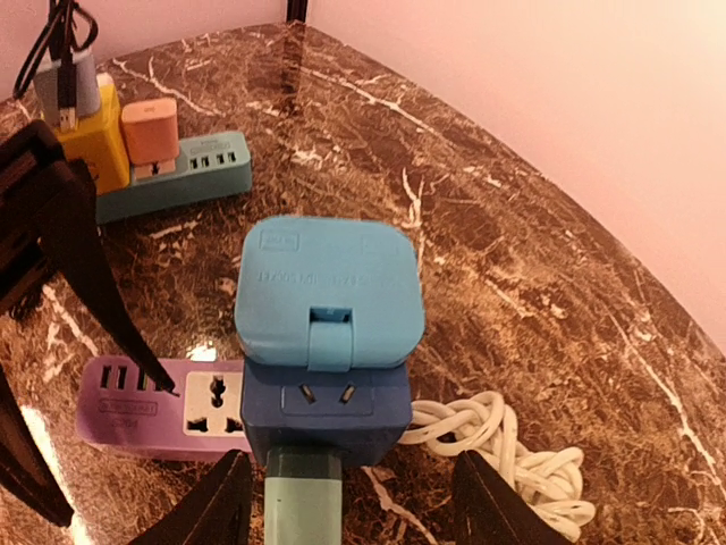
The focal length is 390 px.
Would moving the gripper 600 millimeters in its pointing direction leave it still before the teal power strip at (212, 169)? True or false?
false
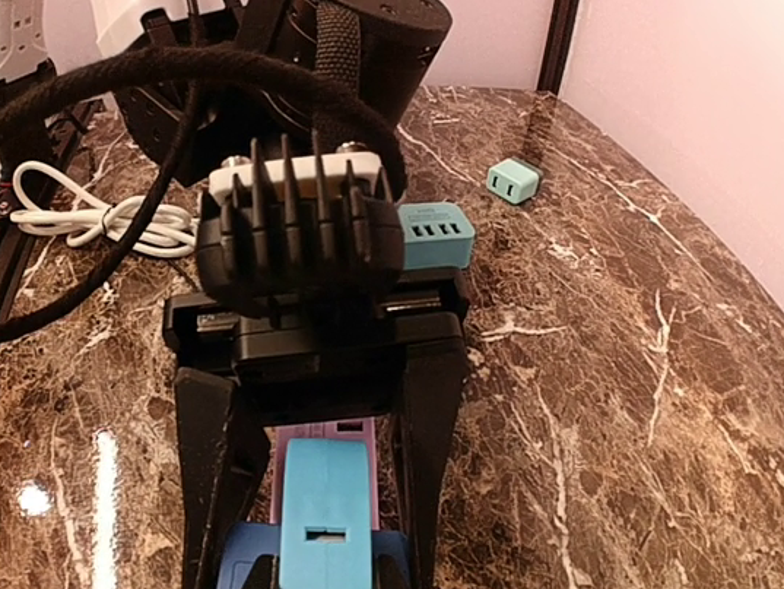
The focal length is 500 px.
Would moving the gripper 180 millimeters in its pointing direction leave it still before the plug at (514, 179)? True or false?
true
